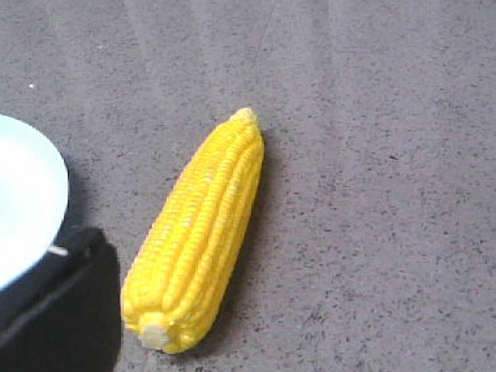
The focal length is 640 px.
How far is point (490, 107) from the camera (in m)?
0.478
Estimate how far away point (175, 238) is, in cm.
32.8
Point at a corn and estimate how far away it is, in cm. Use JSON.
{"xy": [180, 271], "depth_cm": 31.4}
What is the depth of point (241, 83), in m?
0.538
